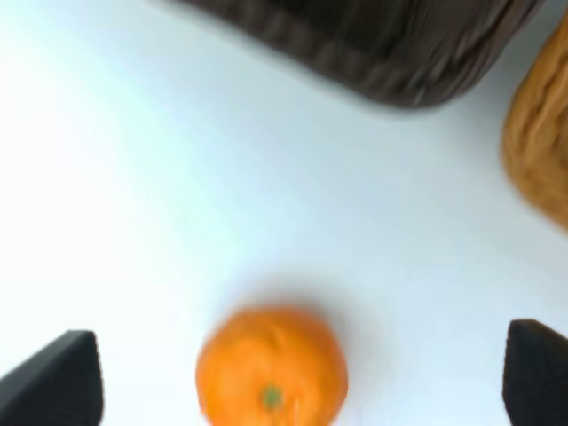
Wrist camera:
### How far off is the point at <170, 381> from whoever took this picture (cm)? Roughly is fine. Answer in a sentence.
From the viewpoint of this photo, the point at <170, 381> is 30 cm away.

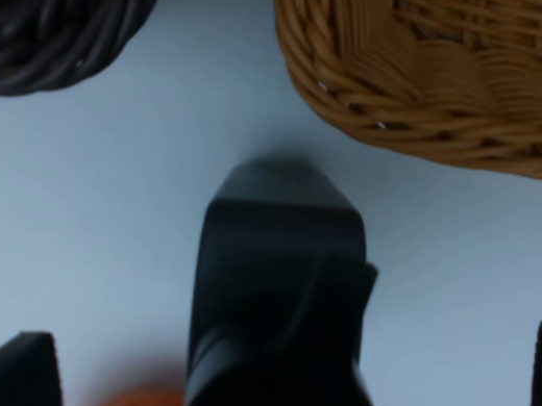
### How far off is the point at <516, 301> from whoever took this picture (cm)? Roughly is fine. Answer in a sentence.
From the viewpoint of this photo, the point at <516, 301> is 24 cm away.

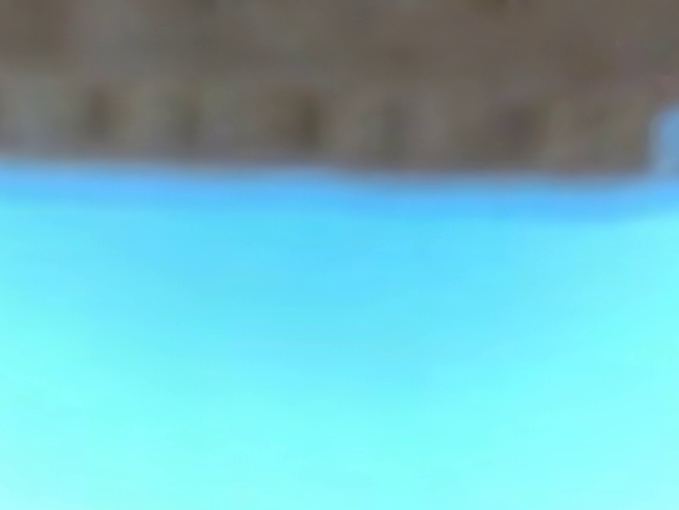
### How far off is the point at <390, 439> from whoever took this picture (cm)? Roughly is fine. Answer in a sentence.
From the viewpoint of this photo, the point at <390, 439> is 25 cm away.

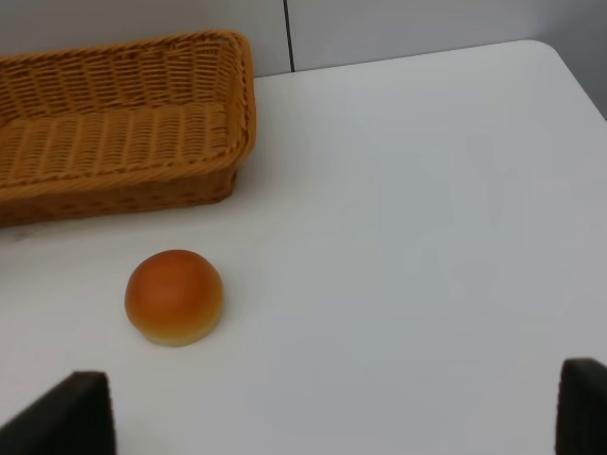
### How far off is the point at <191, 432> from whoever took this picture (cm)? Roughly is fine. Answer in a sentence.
From the viewpoint of this photo, the point at <191, 432> is 40 cm away.

